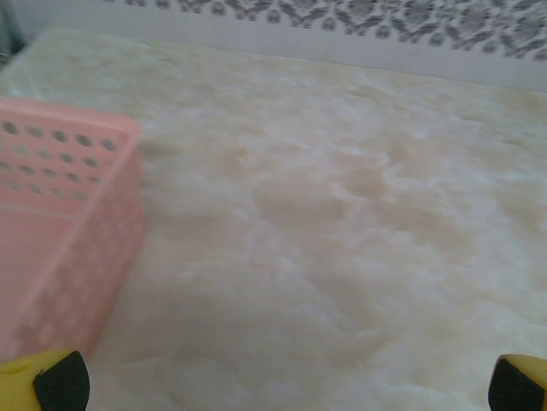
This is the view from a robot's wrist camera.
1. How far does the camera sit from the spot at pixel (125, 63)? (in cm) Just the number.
43.5
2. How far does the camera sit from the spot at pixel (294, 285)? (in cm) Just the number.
26.2
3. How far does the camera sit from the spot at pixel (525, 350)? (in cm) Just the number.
24.2
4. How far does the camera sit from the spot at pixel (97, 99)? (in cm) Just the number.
38.6
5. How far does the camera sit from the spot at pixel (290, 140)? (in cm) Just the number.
36.8
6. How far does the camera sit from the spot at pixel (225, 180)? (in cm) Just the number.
32.5
